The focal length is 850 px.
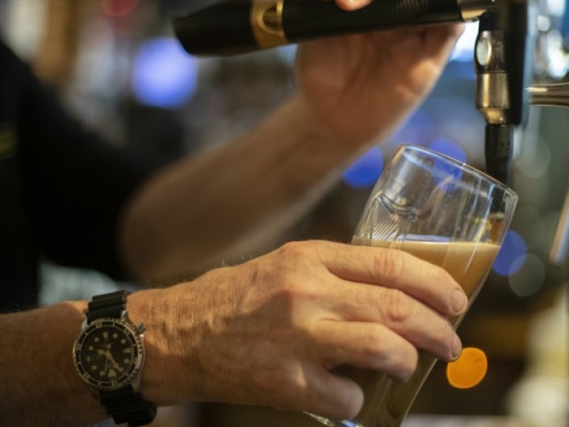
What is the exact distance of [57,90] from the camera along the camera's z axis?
212 centimetres

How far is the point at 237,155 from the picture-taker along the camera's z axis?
4.39 feet

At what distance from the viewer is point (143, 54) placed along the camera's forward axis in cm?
401

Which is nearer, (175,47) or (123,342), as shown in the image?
(123,342)

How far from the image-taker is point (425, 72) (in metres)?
0.94

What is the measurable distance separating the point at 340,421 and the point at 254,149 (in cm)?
76

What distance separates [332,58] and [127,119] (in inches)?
115

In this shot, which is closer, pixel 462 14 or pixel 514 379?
pixel 462 14

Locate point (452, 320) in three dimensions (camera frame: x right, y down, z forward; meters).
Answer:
(0.12, 0.08, 0.60)

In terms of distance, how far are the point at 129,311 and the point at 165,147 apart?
316cm

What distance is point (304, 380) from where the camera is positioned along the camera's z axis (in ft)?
1.86

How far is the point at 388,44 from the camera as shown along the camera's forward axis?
0.96 m

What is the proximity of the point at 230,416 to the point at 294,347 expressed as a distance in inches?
113

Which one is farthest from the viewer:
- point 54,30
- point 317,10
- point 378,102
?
point 54,30

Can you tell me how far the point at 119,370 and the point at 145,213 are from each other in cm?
79

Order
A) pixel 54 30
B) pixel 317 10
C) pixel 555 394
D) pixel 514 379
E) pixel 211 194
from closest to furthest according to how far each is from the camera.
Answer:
1. pixel 317 10
2. pixel 211 194
3. pixel 54 30
4. pixel 555 394
5. pixel 514 379

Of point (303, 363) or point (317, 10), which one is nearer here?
point (303, 363)

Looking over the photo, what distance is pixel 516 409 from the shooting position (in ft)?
10.1

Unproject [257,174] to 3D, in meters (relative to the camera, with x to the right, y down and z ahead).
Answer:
(-0.04, -0.06, 1.31)

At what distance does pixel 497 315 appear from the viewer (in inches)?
148

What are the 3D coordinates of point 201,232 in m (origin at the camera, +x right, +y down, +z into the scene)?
(-0.14, 0.03, 1.42)

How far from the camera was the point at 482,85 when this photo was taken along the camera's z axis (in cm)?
62

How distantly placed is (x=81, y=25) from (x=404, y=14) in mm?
2032
